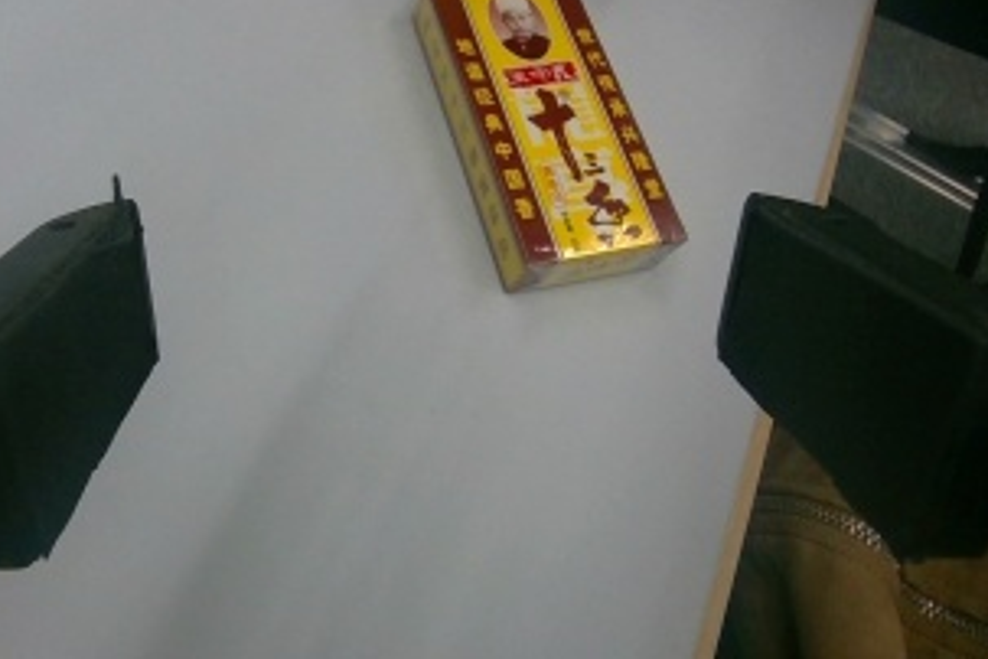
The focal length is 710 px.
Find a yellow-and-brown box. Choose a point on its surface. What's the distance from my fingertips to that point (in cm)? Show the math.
Where the fingertips would meet: at (422, 237), depth ≈ 10.8 cm
Yellow-and-brown box: at (575, 207), depth ≈ 22.6 cm
Ahead = object depth − fingertip depth = 22.6 − 10.8 = 11.8 cm
Right of the fingertips ≈ 5.4 cm
Down from the fingertips ≈ -1.5 cm
Distance = √(ahead² + right² + down²) = √(11.8² + 5.4² + (-1.5)²) = 13.1 cm
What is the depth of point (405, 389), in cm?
21.5
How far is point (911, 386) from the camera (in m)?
0.070
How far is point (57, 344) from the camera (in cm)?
7.6
